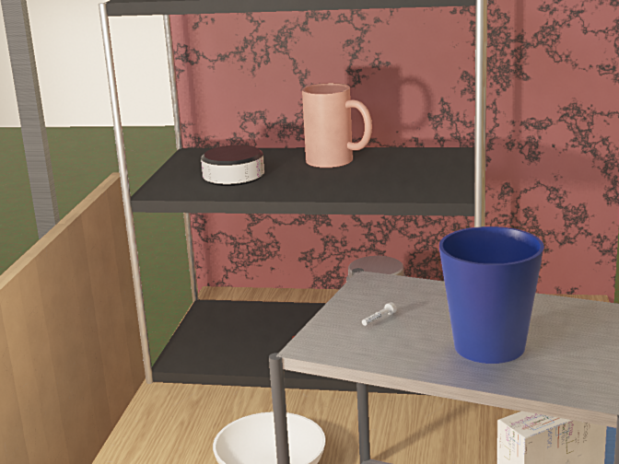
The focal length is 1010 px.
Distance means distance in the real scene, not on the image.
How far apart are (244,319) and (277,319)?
0.05 metres

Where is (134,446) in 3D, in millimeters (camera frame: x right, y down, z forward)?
(-221, 272, 1271)

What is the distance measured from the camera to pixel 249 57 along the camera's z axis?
156.3cm

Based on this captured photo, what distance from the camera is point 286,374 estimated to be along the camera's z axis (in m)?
1.39

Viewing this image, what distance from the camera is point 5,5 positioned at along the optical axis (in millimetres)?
2643

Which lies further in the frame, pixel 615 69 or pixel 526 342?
pixel 615 69

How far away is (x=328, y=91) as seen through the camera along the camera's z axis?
1438mm

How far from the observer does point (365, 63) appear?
153.7 centimetres

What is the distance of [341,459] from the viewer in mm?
1223

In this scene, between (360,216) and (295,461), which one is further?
(360,216)

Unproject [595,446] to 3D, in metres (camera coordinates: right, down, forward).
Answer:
(0.274, 0.206, 0.972)

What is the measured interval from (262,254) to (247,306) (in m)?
0.12

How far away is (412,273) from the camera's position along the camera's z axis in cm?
165.2

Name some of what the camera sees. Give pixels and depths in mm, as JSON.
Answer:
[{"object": "bolt", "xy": [378, 315], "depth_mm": 991}, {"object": "cup", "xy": [490, 290], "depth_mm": 868}, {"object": "mug", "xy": [331, 124], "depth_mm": 1391}, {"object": "can", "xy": [232, 165], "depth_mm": 1343}]

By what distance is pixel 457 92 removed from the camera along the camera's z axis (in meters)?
1.53

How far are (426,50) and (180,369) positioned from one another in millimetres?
597

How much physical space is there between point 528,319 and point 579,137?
2.281 feet
